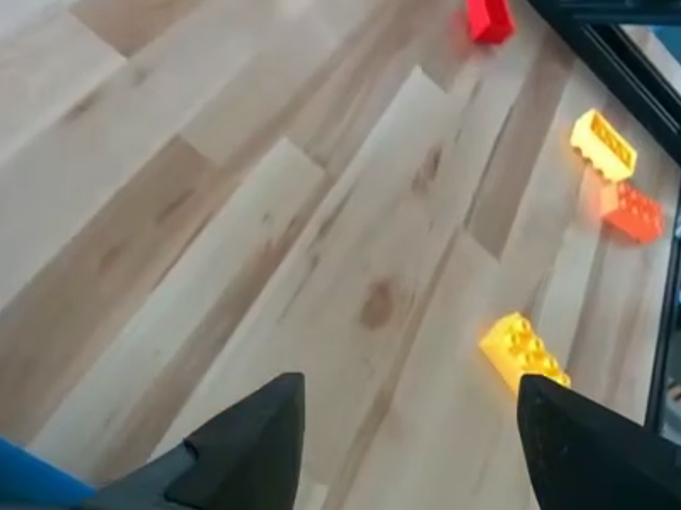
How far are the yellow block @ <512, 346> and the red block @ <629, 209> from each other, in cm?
Approx. 21.8 cm

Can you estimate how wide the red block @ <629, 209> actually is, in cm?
Approx. 4.0 cm

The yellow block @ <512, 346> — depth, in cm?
Approx. 35.8 cm

